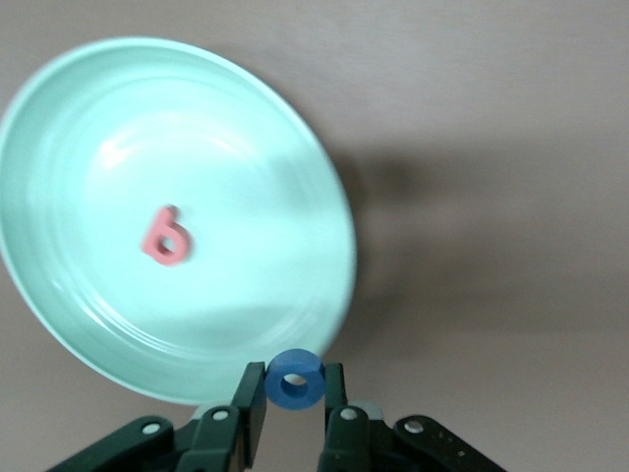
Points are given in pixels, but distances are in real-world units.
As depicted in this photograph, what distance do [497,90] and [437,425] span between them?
0.146 metres

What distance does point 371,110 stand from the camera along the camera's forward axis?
18.4 centimetres

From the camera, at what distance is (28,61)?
0.200 m

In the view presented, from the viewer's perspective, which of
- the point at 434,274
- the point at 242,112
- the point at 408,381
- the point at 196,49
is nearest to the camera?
the point at 196,49

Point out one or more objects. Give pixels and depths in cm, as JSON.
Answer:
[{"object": "green plate", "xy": [118, 128], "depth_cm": 19.7}]

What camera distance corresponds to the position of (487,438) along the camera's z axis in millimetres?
232

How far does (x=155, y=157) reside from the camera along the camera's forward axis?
200 mm

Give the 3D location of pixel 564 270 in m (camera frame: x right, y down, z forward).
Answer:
(0.127, 0.016, 0.195)

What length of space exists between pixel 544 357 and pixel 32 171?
29.6 centimetres

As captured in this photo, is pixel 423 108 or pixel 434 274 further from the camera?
pixel 434 274

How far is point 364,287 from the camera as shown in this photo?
8.38 inches

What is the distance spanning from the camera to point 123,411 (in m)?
0.268

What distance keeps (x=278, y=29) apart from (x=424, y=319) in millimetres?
167

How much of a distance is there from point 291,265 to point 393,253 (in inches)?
2.18

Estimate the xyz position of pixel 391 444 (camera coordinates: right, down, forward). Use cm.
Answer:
(2.1, 5.9, 10.9)

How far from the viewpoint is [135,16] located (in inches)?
7.30

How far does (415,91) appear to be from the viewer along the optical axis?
7.03 inches

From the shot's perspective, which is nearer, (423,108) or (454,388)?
(423,108)
